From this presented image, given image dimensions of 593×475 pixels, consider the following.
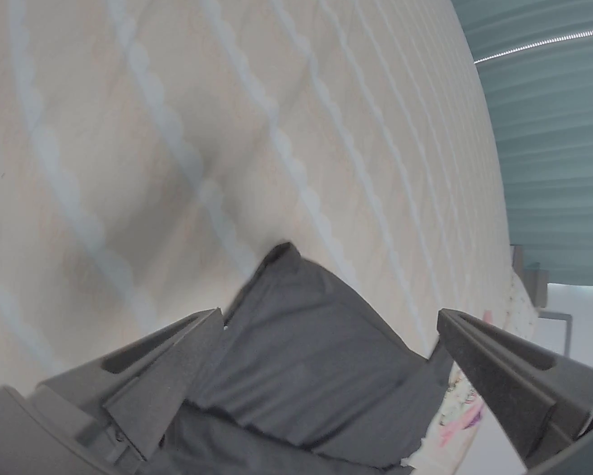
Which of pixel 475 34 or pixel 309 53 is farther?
pixel 475 34

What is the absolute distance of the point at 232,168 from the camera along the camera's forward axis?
167 mm

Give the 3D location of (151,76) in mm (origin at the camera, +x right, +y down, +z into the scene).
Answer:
(-104, -105, 126)

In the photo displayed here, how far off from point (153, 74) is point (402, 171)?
30.1cm

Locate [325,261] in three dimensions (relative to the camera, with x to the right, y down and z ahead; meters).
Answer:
(0.027, 0.023, 0.226)

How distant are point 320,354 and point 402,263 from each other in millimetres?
167

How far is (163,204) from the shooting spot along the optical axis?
143 mm

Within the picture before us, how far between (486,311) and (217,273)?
0.906 meters

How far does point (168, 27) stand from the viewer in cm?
12.4

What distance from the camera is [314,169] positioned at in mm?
210

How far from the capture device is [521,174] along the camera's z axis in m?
0.996

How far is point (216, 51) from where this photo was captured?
14.8 centimetres

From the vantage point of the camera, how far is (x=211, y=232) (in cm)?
16.3

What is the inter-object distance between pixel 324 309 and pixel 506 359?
0.177 meters

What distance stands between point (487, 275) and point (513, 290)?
2.575 ft

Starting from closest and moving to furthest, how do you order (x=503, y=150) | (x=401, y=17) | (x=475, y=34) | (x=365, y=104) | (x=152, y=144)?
(x=152, y=144)
(x=365, y=104)
(x=401, y=17)
(x=475, y=34)
(x=503, y=150)

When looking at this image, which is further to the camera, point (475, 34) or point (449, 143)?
point (475, 34)

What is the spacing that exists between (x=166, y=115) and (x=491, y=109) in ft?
5.060

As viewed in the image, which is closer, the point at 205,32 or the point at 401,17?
the point at 205,32

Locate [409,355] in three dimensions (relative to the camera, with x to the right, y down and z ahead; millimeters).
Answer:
(170, 190, 326)

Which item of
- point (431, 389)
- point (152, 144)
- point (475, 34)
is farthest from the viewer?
point (475, 34)

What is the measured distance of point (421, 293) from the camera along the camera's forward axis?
0.348m

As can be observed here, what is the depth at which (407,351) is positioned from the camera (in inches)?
12.62
